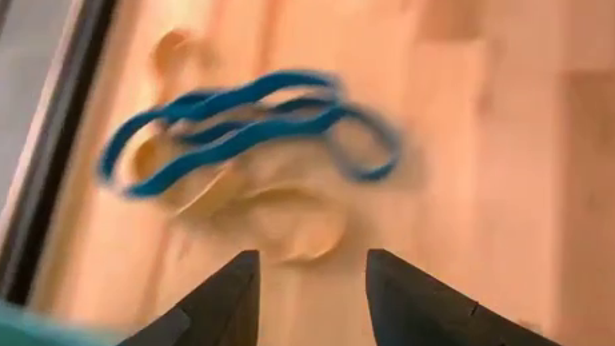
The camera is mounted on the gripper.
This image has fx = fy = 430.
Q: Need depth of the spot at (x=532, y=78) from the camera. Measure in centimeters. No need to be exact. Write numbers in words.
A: Twenty-six centimetres
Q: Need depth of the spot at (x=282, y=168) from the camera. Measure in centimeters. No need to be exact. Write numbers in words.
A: Twenty-seven centimetres
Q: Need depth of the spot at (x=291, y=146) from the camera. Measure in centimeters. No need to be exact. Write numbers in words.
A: Twenty-eight centimetres
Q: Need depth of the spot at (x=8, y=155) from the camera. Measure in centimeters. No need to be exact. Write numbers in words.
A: One hundred forty-five centimetres
